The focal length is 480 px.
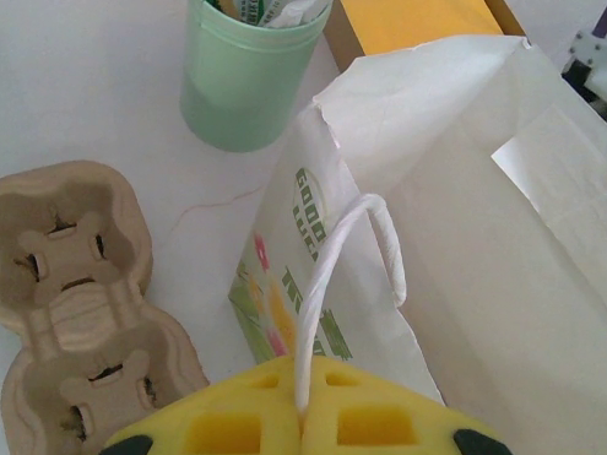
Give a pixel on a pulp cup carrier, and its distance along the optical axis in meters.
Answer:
(61, 302), 0.289 meters

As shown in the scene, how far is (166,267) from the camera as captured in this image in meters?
0.39

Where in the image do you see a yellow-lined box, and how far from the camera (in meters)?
(417, 7), 0.522 meters

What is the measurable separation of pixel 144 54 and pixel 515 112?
1.227 feet

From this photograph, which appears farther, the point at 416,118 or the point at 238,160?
the point at 238,160

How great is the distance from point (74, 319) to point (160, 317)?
5.0 cm

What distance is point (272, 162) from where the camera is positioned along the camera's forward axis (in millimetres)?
454

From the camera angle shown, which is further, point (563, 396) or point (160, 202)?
point (160, 202)

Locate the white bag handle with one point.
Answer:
(325, 277)

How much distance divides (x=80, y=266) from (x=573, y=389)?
1.019ft

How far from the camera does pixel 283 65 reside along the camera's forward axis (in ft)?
1.15

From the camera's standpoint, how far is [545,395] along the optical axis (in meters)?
0.26

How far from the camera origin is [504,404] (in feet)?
0.92

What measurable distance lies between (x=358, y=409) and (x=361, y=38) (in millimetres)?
461

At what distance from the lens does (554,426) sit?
9.95 inches

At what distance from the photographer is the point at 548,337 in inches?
9.64

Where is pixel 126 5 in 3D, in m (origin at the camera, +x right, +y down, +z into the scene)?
(-0.183, -0.231, 0.484)

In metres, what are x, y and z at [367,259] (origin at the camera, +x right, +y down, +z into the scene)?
(0.019, 0.009, 0.143)

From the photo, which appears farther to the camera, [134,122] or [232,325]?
[134,122]

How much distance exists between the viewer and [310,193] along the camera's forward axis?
168 mm

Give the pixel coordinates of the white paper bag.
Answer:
(491, 216)
